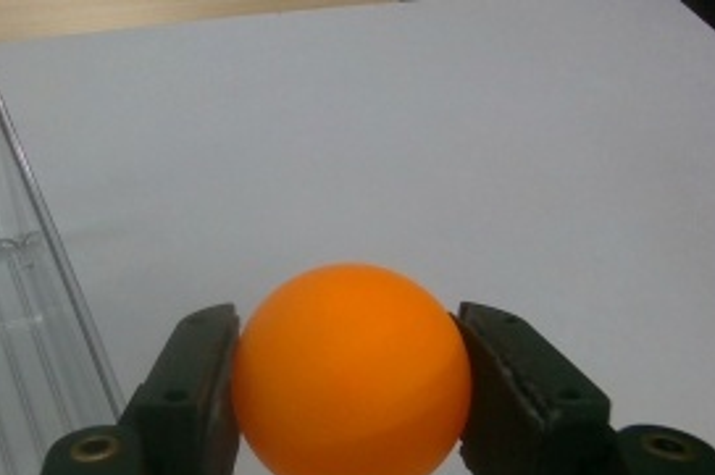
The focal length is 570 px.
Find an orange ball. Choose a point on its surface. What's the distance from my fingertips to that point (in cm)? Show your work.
Where the fingertips would meet: pixel (340, 353), depth ≈ 11.4 cm
Orange ball: pixel (350, 363), depth ≈ 7.2 cm
Forward = object depth − fingertip depth = 7.2 − 11.4 = -4.2 cm
Right of the fingertips ≈ -0.2 cm
Down from the fingertips ≈ -0.1 cm
Total distance = √(forward² + right² + down²) = √((-4.2)² + (-0.2)² + (-0.1)²) = 4.2 cm
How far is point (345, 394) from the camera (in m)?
0.073
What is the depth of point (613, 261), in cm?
30.4
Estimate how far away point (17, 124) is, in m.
0.249
